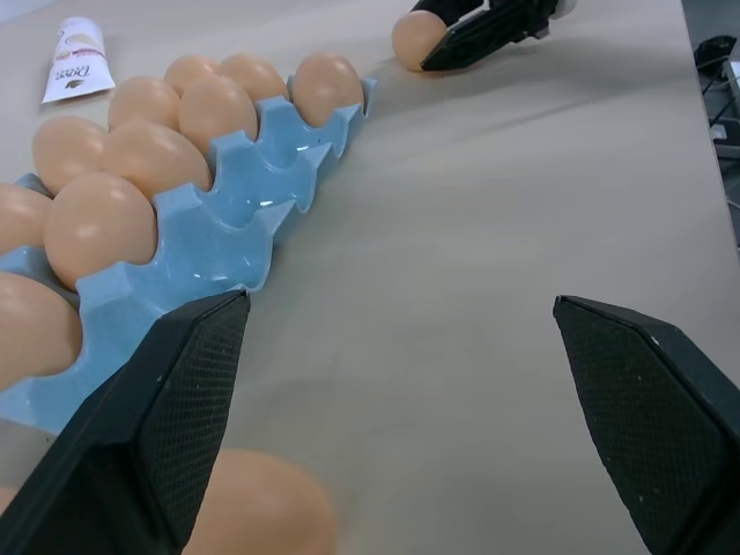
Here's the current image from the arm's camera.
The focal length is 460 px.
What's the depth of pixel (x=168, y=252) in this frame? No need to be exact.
Approximately 18 centimetres
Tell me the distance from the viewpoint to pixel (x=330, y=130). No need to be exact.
Approximately 26 centimetres
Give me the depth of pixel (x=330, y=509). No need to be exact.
Approximately 13 centimetres
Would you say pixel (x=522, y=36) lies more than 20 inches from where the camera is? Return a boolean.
False
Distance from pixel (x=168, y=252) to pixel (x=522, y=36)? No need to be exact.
Approximately 25 centimetres
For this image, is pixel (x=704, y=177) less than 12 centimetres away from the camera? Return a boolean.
False
